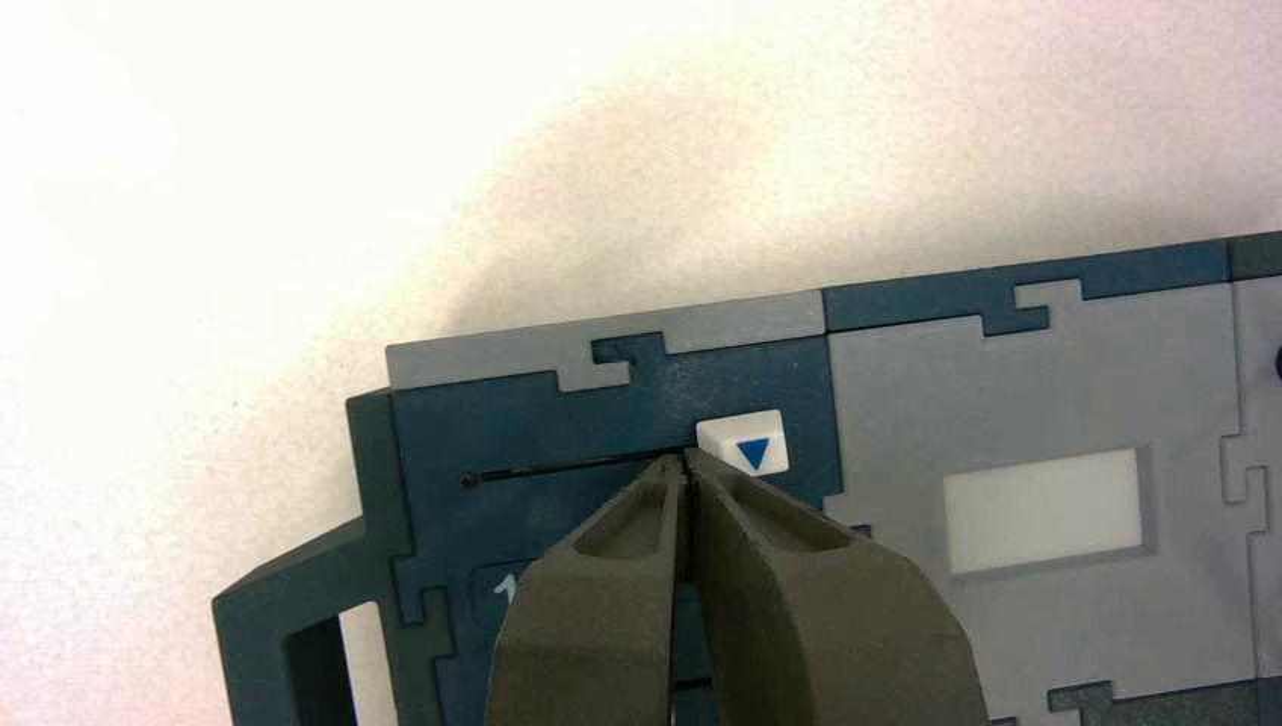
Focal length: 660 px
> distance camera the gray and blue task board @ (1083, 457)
roughly 15.5 cm
